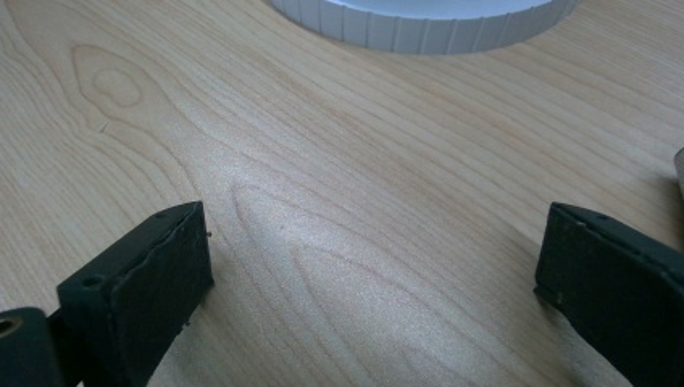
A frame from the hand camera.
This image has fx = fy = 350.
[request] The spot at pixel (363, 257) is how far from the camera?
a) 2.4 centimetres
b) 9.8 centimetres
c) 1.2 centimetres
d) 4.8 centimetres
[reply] b
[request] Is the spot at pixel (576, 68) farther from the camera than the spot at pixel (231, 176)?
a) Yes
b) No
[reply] a
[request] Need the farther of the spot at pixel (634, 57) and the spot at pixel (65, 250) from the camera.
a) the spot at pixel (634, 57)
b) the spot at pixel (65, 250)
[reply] a
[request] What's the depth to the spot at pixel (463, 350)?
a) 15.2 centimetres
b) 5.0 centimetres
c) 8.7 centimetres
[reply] c
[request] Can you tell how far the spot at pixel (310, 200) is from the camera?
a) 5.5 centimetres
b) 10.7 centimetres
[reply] b
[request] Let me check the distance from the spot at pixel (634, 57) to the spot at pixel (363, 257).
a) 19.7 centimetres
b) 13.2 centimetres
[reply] b
